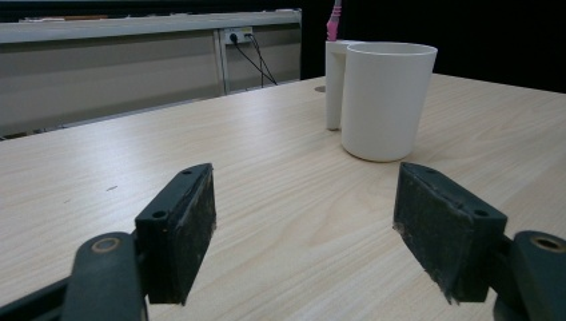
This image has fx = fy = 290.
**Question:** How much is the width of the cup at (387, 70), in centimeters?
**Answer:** 7.1

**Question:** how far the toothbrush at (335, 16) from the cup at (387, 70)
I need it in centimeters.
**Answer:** 10.2

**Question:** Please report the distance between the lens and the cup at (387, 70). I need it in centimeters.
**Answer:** 22.9

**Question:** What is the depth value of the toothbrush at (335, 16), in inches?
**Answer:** 11.5

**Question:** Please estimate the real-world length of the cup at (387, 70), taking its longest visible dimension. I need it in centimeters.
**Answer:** 11.8

